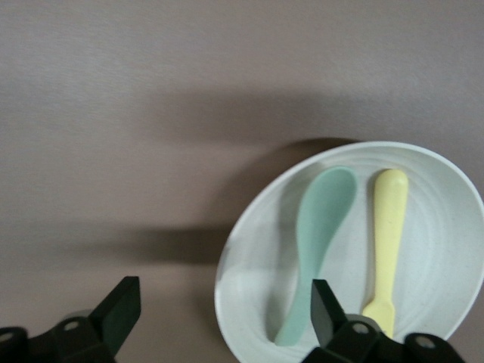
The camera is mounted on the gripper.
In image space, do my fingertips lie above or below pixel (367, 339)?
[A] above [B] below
A
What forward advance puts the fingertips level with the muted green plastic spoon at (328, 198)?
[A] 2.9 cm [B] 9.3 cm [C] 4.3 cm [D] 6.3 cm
A
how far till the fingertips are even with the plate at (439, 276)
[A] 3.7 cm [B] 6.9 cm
B
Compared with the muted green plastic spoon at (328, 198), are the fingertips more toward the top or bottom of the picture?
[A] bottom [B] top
A
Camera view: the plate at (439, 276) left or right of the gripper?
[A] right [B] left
A
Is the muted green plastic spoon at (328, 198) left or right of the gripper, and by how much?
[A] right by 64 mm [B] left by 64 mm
A
